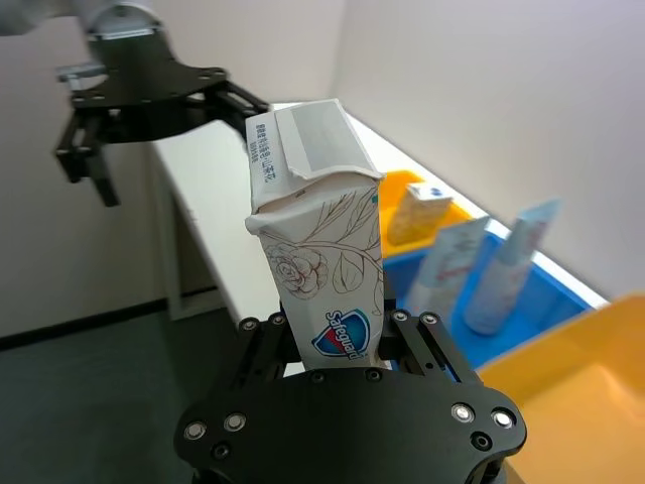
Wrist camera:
The point at (337, 162) is how far from the point at (574, 92) in inches? Number only.
Answer:
23
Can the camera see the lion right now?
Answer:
Nope.
Give a pixel on a floral-printed carton, and its distance along the optical axis in inches.
Answer:
(318, 227), 4 in
